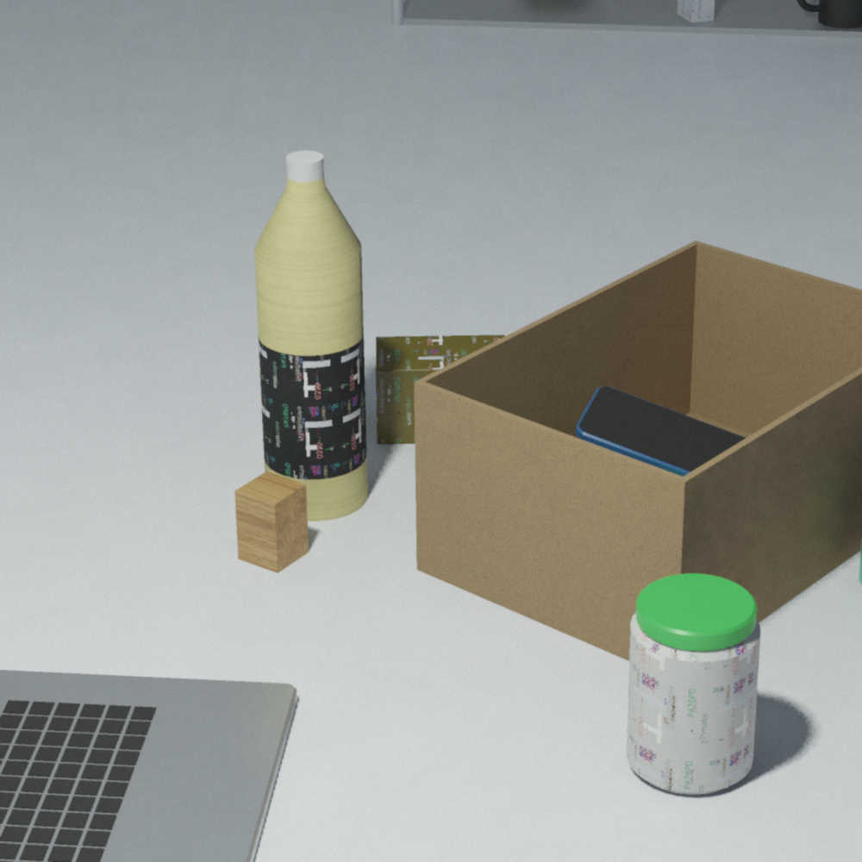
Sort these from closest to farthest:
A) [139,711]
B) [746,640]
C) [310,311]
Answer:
[746,640]
[139,711]
[310,311]

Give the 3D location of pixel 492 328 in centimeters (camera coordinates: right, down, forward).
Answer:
(6.1, -10.2, 236.9)

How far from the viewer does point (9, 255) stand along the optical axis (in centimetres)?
255.0

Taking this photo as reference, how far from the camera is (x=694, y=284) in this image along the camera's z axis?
213.2 cm

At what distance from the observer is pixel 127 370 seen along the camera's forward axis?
7.516 feet

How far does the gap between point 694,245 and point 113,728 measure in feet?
2.352

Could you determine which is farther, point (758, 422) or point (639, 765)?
point (758, 422)

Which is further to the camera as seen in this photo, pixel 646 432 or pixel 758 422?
pixel 758 422

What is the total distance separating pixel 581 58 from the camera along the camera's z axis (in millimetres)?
3136

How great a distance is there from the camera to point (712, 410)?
2.172m

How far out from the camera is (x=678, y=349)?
2.144 m

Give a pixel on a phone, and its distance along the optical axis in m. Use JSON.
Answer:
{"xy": [651, 432], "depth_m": 1.941}

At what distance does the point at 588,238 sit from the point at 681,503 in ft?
2.929

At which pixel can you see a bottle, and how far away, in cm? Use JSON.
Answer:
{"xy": [312, 344], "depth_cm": 194.5}

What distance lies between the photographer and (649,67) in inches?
121.98

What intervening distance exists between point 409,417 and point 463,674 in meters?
0.386

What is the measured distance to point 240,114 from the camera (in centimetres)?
295.1

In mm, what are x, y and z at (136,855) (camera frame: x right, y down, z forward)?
(-196, 283, 1587)

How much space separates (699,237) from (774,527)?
2.595 ft
